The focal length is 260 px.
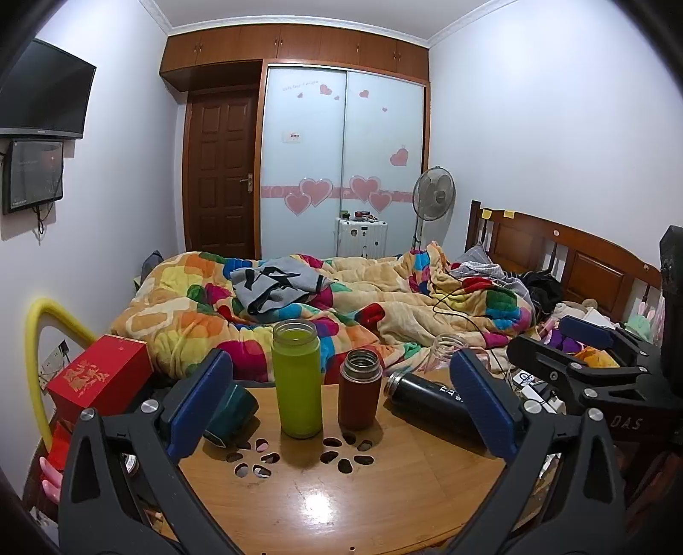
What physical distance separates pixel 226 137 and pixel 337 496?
2.98m

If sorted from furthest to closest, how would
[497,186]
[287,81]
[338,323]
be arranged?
[287,81], [497,186], [338,323]

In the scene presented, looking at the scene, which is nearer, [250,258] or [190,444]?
[190,444]

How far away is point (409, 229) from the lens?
2463 millimetres

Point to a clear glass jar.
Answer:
[444, 348]

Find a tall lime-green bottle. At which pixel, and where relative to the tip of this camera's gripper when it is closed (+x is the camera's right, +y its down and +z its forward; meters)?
(298, 380), offset (-0.054, 0.094, 0.174)

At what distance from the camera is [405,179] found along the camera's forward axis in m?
2.30

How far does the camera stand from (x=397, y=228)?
8.002 ft

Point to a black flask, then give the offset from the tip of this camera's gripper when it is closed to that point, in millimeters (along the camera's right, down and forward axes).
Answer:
[427,406], offset (134, 168, 229)

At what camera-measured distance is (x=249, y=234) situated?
272.4 centimetres

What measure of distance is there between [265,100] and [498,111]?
6.002ft

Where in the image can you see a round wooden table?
(325, 508)

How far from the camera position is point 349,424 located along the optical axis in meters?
0.36

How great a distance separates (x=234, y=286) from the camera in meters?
0.94

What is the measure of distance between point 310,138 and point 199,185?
135.0cm

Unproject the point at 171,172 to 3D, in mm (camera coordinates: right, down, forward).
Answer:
(-1797, -1093, 2196)

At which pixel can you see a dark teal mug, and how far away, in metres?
(235, 410), 0.316 metres

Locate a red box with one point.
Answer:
(100, 376)

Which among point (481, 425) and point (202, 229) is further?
point (202, 229)

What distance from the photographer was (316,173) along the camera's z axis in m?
2.14

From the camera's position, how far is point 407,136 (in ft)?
7.07

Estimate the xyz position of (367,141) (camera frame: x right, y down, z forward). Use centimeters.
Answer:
(22.9, -119.6, 211.5)

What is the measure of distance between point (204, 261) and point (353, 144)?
166.9 centimetres
